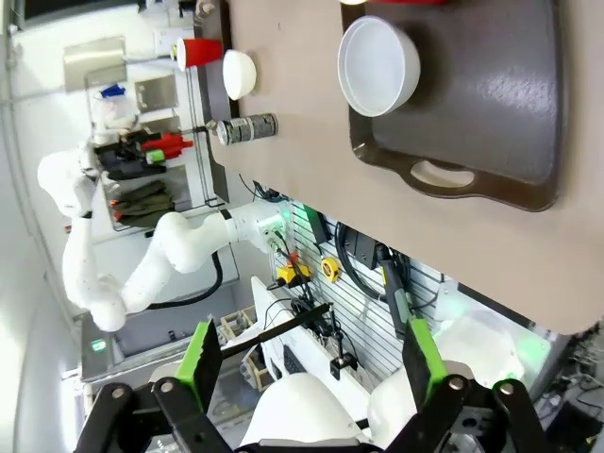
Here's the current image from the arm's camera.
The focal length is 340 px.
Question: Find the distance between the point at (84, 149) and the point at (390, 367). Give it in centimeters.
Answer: 94.3 centimeters

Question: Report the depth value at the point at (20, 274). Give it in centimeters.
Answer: 253.3 centimeters

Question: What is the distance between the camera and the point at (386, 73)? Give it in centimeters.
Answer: 38.1 centimeters

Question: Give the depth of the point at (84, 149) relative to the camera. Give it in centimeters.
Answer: 65.3 centimeters

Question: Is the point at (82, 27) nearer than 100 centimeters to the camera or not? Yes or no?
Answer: no

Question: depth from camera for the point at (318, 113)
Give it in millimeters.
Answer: 546 millimeters

